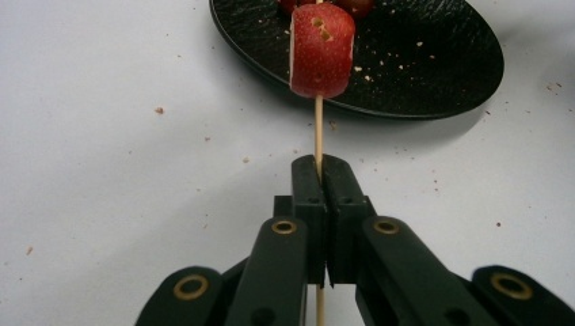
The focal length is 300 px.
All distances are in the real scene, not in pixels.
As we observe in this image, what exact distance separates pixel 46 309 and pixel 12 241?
0.032m

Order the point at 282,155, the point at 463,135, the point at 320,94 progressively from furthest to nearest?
the point at 463,135
the point at 282,155
the point at 320,94

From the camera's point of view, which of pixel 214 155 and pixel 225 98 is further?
pixel 225 98

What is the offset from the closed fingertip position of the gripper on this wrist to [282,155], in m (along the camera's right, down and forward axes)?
(-0.012, -0.012, 0.043)

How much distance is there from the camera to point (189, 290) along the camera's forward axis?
56 millimetres

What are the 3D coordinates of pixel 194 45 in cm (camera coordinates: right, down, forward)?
(-6.2, -7.9, 19.6)

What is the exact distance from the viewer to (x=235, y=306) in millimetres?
49

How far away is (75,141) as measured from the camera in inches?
5.62

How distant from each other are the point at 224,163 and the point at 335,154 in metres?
0.060

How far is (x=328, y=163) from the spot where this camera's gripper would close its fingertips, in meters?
0.019

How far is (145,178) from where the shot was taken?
0.138 meters

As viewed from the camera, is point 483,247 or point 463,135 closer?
point 483,247

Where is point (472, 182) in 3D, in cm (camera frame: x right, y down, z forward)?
(10.5, 1.1, 16.6)

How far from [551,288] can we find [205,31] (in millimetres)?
245

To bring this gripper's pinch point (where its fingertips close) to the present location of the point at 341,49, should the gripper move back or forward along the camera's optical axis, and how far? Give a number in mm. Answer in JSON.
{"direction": "back", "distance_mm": 25}

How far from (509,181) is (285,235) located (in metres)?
0.165

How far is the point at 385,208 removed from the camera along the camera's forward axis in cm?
14.8

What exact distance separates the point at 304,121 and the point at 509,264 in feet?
0.411

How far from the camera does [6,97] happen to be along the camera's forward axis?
0.497 feet

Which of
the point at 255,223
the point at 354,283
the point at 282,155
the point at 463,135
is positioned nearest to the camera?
the point at 354,283

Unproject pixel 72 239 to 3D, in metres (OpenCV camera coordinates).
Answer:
(-0.087, 0.031, 0.118)

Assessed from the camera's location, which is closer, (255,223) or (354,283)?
(354,283)

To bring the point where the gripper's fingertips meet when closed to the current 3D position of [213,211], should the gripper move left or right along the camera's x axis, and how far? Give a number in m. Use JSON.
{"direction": "left", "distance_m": 0.043}

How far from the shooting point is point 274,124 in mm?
168

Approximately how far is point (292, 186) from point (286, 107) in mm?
99

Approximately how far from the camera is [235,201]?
0.138 m

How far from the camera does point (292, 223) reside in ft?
0.237
